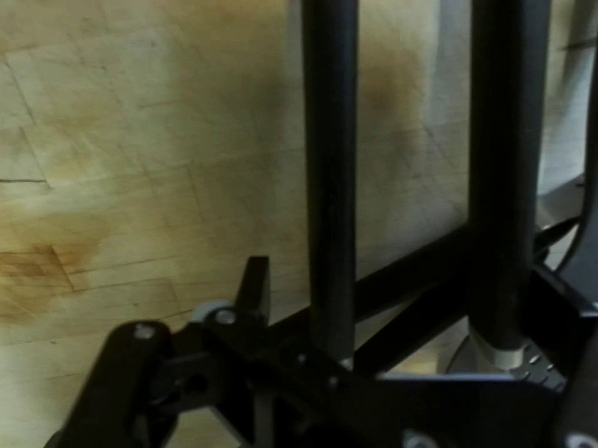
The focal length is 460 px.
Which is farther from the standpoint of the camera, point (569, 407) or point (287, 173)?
point (287, 173)

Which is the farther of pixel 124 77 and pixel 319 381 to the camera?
pixel 124 77

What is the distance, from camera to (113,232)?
0.179 metres

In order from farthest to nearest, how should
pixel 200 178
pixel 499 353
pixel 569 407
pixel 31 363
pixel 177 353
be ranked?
pixel 31 363
pixel 200 178
pixel 499 353
pixel 177 353
pixel 569 407

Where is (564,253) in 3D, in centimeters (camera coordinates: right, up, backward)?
(9.6, -1.1, -16.5)

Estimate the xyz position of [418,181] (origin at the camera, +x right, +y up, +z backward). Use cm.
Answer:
(4.5, 1.6, -17.3)

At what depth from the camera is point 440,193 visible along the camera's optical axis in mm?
175

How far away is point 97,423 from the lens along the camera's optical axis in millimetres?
81

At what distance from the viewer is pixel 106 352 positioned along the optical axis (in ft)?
0.330

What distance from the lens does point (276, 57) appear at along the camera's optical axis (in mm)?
149

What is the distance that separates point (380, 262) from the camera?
0.626ft

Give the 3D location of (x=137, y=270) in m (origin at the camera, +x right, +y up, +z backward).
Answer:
(-0.066, -0.019, -0.188)

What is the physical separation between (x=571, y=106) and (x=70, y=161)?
0.178m

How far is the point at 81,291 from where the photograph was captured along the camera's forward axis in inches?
7.59

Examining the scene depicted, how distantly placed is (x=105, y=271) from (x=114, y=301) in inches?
0.62

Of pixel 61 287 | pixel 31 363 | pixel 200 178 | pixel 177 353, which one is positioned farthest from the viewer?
pixel 31 363

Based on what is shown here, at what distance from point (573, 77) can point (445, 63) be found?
0.147 feet

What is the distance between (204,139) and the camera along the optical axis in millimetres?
161

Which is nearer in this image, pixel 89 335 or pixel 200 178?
pixel 200 178

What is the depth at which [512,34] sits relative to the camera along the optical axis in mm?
111

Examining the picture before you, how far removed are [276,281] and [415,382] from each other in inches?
4.13

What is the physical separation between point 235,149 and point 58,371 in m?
0.141
